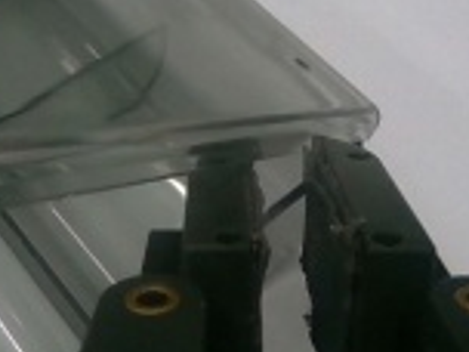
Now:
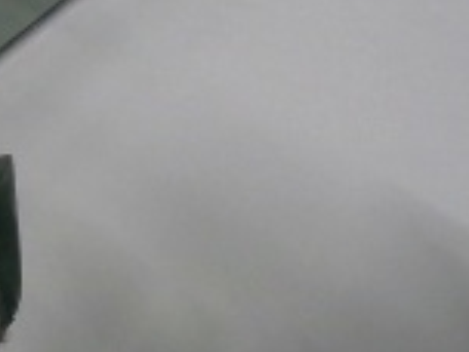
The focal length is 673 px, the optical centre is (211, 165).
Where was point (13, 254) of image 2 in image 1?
on the gripper
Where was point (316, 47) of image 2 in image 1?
out of view
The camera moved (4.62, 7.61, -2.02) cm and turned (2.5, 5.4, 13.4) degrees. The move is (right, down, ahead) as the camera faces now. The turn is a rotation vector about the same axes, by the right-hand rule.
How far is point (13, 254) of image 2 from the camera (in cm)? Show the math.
Same point in image 1: it moves with the camera, so can't triangulate
Depth by eye ≈ 8.8 cm
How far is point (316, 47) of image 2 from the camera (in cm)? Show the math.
Same point in image 1: out of view, so can't triangulate
Depth by eye ≈ 18.1 cm
